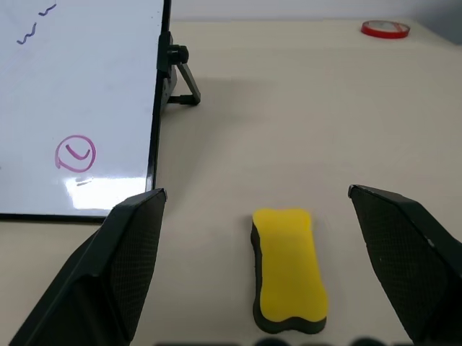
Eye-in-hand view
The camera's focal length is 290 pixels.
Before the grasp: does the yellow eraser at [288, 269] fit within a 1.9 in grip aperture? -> yep
